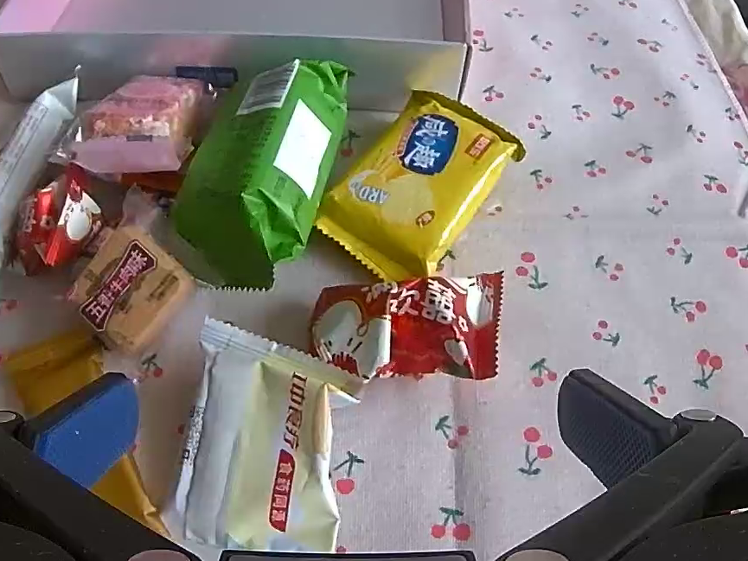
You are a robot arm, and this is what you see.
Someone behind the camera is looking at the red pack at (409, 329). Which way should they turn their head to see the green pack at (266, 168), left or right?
left
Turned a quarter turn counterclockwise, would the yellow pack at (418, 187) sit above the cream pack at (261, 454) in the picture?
yes
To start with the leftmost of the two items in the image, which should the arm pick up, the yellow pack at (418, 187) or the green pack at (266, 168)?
the green pack
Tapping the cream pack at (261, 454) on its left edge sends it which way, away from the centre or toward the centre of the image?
toward the centre
